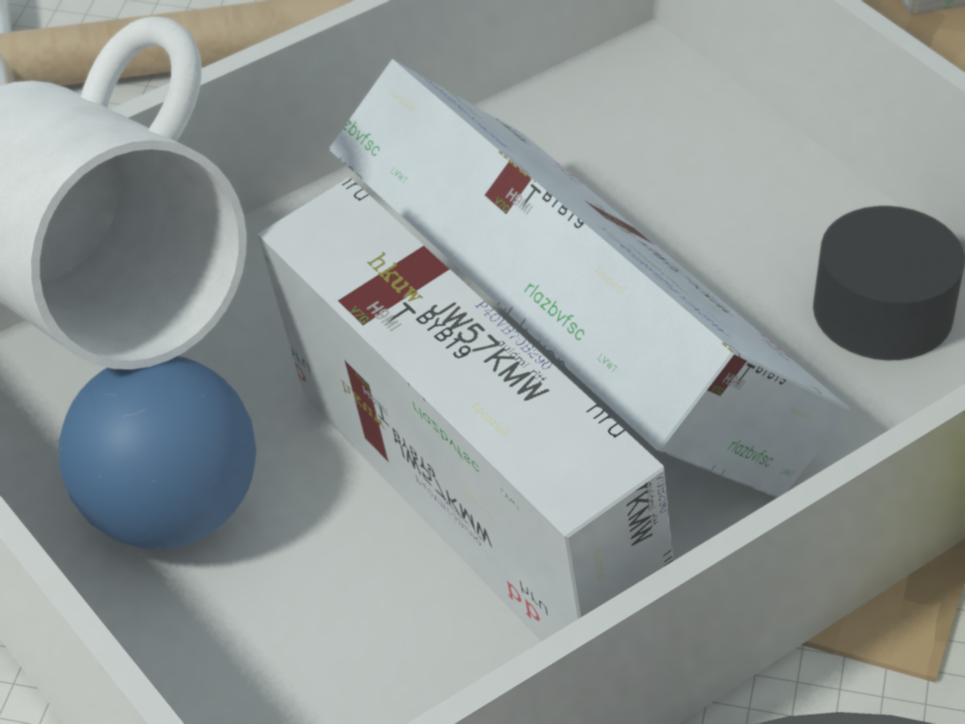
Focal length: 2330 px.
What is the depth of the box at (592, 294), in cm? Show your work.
True size: about 20.8 cm
Opposite edges: (362, 100), (802, 470)
Size in pixels = sqrt((802 - 362)^2 + (470 - 100)^2) = 575 px
Distance = focal length * true size / size in pixels = 2330 * 20.8 / 575 = 84.3 cm
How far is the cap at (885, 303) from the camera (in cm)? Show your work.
True size: about 6.1 cm
Opposite edges: (878, 359), (899, 206)
Size in pixels = sqrt((899 - 878)^2 + (359 - 206)^2) = 154 px
Distance = focal length * true size / size in pixels = 2330 * 6.1 / 154 = 92.3 cm
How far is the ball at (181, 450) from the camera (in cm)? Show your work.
True size: about 6.5 cm
Opposite edges: (60, 471), (254, 438)
Size in pixels = sqrt((254 - 60)^2 + (471 - 438)^2) = 197 px
Distance = focal length * true size / size in pixels = 2330 * 6.5 / 197 = 76.9 cm
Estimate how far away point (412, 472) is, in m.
0.797
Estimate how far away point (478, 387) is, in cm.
73.8
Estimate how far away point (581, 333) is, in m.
0.778
